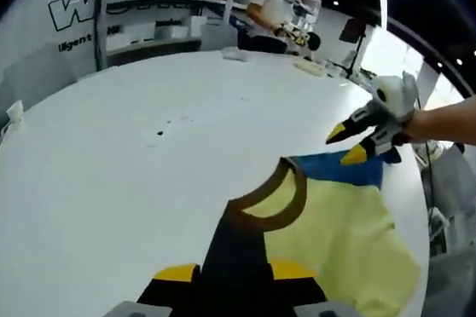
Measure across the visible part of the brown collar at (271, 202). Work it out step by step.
True span ≈ 6.2 cm
Endpoints: (258, 186), (289, 224)
Span in pixels = √((289 - 258)² + (224 - 186)²) = 49 px
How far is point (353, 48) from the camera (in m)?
2.864
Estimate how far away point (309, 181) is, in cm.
25.2
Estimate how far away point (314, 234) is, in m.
0.197
